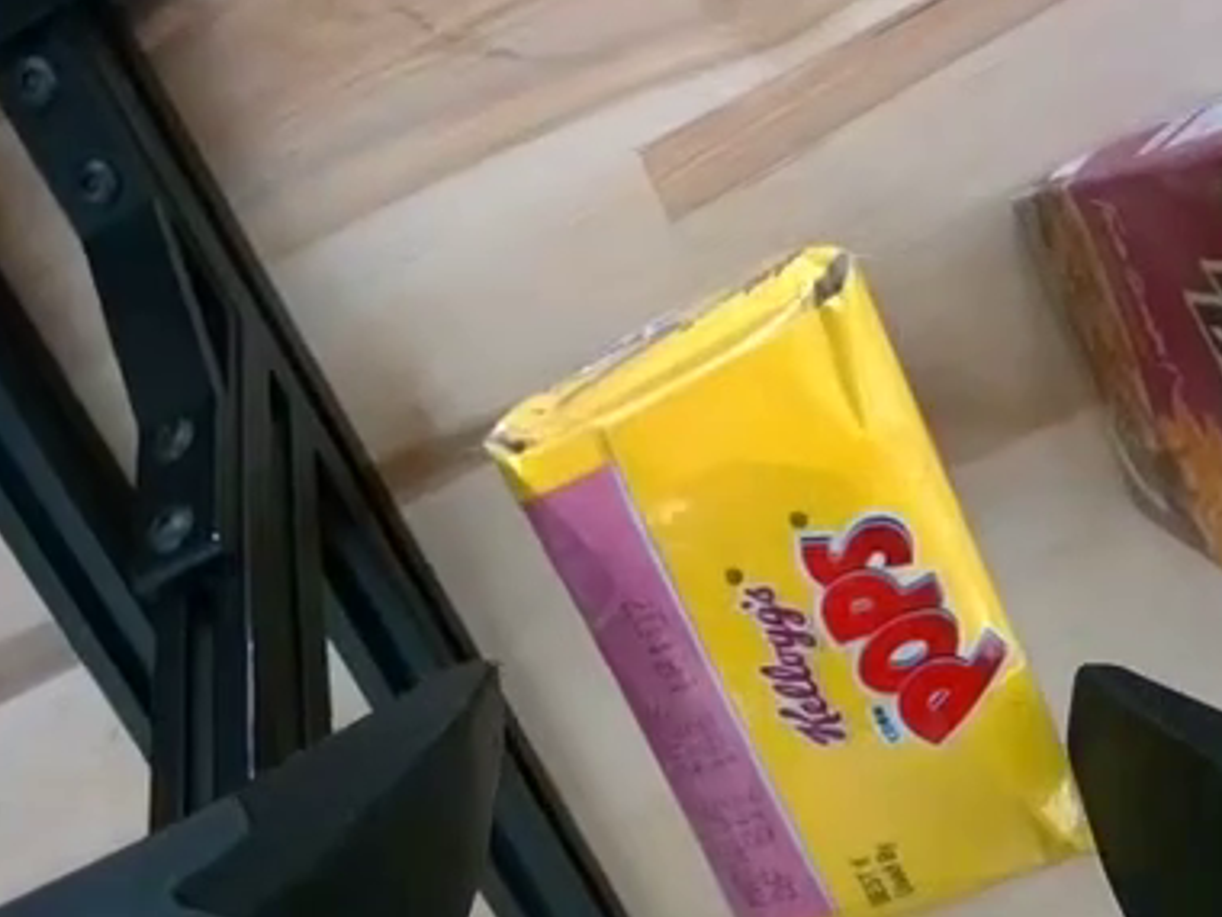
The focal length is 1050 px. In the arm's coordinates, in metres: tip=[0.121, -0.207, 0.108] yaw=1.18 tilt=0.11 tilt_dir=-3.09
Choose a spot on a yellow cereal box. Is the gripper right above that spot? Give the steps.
Yellow cereal box: at (792, 654)
Spot straight below the gripper: (799, 693)
Offset right in the picture ≈ -0.001 m
Offset up in the picture ≈ 0.004 m
Picture right, in the arm's axes = (cos(yaw), sin(yaw)) = (cos(1.18), sin(1.18)) = (0.381, 0.925)
Picture up, in the arm's axes = (-sin(yaw), cos(yaw)) = (-0.925, 0.381)
Move = offset right × picture right + offset up × picture up = -0.001 × (0.381, 0.925) + 0.004 × (-0.925, 0.381) = (-0.004, 0.001) m
Goal = tip + move = (0.121, -0.207) + (-0.004, 0.001) = (0.117, -0.206) m
Length of the move = √((-0.004)² + 0.001²) = 0.004 m
Lined up (within 0.02 m)? 0.004 < 0.02, so yes
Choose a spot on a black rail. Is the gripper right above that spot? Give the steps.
Black rail: at (220, 558)
Spot straight below the gripper: (799, 693)
Offset right in the picture ≈ -0.098 m
Offset up in the picture ≈ -0.004 m
Picture right, in the arm's axes = (cos(yaw), sin(yaw)) = (cos(1.18), sin(1.18)) = (0.381, 0.925)
Picture up, in the arm's axes = (-sin(yaw), cos(yaw)) = (-0.925, 0.381)
Move = offset right × picture right + offset up × picture up = -0.098 × (0.381, 0.925) + (-0.004) × (-0.925, 0.381) = (-0.034, -0.092) m
Goal = tip + move = (0.121, -0.207) + (-0.034, -0.092) = (0.087, -0.299) m
Length of the move = √((-0.034)² + (-0.092)²) = 0.098 m
Lined up (within 0.02 m)? 0.098 ≥ 0.02, so no
